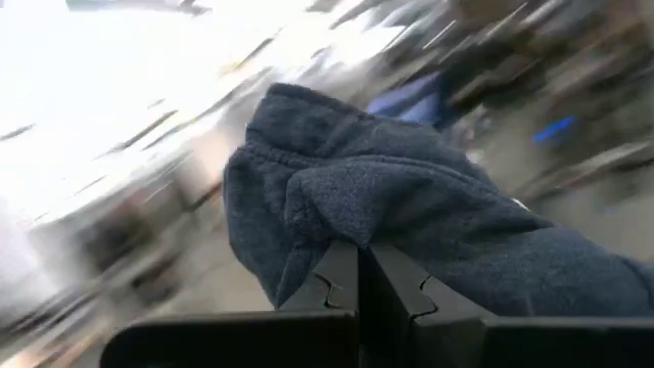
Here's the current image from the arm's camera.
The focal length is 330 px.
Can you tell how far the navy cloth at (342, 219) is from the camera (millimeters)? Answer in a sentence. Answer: In camera coordinates, the navy cloth at (342, 219) has a depth of 102 millimeters.
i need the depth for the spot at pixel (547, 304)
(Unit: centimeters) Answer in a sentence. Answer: The camera is separated from the spot at pixel (547, 304) by 9.8 centimeters.
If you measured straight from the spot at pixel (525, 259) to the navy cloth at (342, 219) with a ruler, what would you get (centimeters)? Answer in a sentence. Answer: From the spot at pixel (525, 259) to the navy cloth at (342, 219) it is 5.9 centimeters.
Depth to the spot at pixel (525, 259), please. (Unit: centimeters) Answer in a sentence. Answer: Seen from the camera, the spot at pixel (525, 259) lies at a depth of 10.3 centimeters.
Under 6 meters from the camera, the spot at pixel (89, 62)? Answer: Yes
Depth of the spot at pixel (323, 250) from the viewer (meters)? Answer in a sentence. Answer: The range from the camera to the spot at pixel (323, 250) is 0.108 meters.
